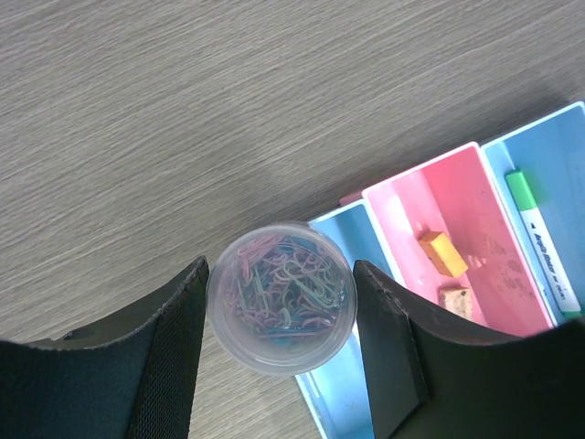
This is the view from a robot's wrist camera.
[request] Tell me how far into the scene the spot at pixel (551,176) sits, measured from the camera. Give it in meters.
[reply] 0.252 m
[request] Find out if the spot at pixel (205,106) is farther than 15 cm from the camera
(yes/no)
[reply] yes
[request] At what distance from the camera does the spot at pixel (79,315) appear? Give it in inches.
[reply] 9.8 in
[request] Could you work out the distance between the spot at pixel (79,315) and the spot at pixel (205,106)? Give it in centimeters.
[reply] 17.2 cm
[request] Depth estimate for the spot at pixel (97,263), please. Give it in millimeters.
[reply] 251 mm
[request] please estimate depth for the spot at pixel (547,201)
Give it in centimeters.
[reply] 26.4 cm
